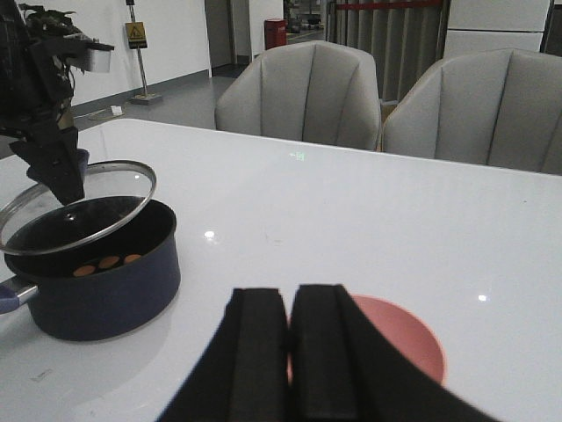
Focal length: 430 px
<question>Which of the surface at (498, 172) and the surface at (221, 144) is the camera farther from?</question>
<answer>surface at (221, 144)</answer>
<question>How much distance separates the camera from the surface at (252, 160)? Answer in centimeters. Digits only.</question>
<answer>89</answer>
<question>distance from camera to the surface at (468, 316)? Answer in centimeters. Digits only.</question>
<answer>46</answer>
